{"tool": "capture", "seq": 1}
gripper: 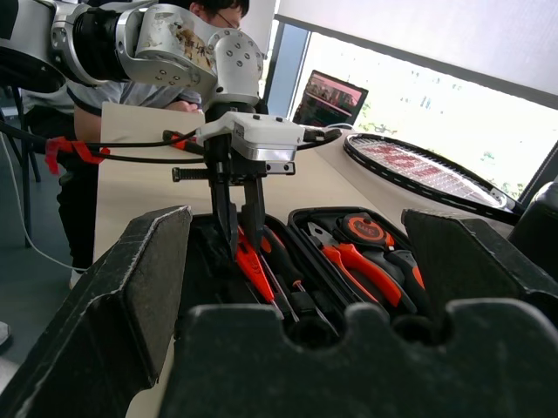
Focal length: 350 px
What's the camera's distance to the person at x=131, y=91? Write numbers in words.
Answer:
eighty-nine centimetres
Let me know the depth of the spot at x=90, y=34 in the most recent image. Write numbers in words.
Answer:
twenty-nine centimetres
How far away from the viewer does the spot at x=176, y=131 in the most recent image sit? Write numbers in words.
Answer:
sixty-two centimetres
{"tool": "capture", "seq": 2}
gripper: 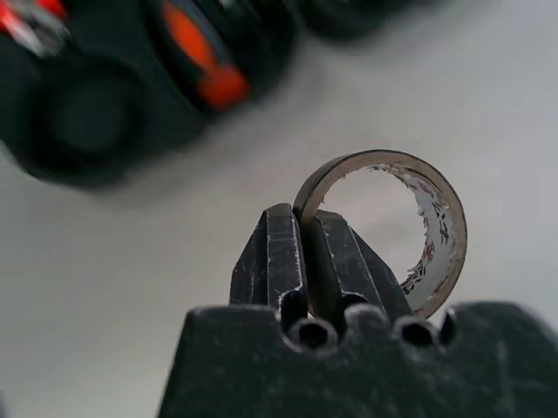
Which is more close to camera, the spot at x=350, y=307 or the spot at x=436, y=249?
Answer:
the spot at x=350, y=307
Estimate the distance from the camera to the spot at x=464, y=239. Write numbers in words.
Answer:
ten centimetres
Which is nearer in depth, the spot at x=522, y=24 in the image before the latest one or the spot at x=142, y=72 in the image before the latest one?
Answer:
the spot at x=142, y=72 in the image before the latest one
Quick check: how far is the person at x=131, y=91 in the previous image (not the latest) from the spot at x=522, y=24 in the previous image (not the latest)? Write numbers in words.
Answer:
ninety centimetres
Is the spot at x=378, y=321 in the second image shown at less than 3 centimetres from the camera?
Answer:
no
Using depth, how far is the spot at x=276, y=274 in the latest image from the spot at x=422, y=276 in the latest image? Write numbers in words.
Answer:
six centimetres
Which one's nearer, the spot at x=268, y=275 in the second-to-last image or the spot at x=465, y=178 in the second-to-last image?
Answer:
the spot at x=268, y=275 in the second-to-last image
